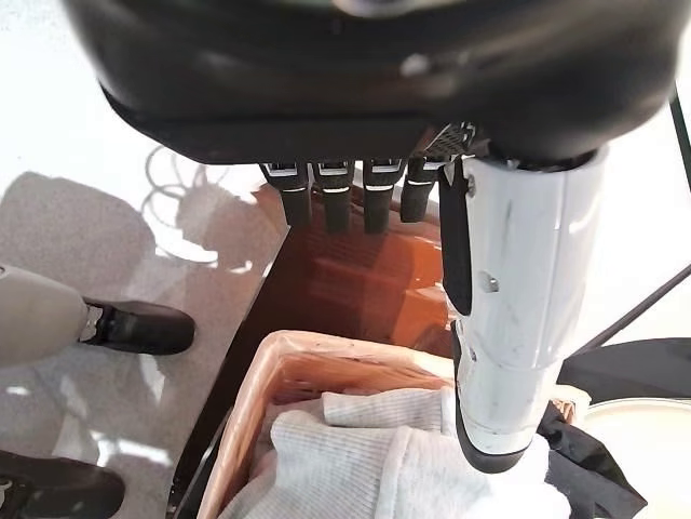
What's the range from the camera to point (173, 220)?
~48.0 centimetres

Answer this for the image: point (574, 438) closer to the camera than point (299, 478)? (Y/N)
N

How much distance separates the camera from point (358, 478)?
~12.9 centimetres

